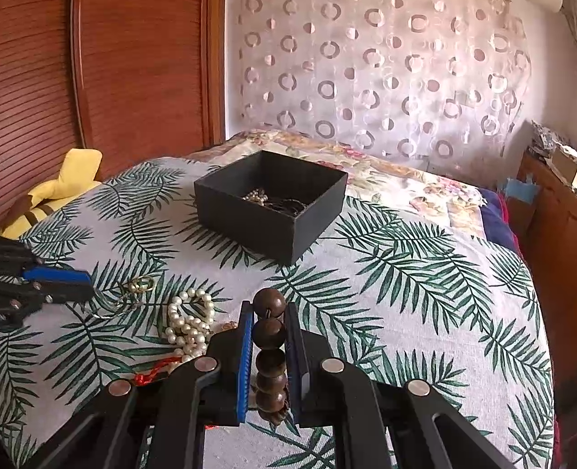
What distance separates the brown beads located at (270, 340) from the camera (cm)? Tell me briefly.
Answer: Depth: 10.3 cm.
depth check: point (327, 428) beyond point (134, 219)? (Y/N)
Answer: N
Estimate the distance between the camera and point (158, 166). I need it in cm. Tell me briefly.
Answer: 47.0 cm or so.
How much more depth does point (391, 194) have than point (117, 101) (cm)? Answer in a sentence.
Answer: I'd say 25.5 cm.
I'd like to know which is nearer the camera: point (256, 190) or point (452, 260). Answer in a sentence.
Answer: Point (452, 260) is closer.
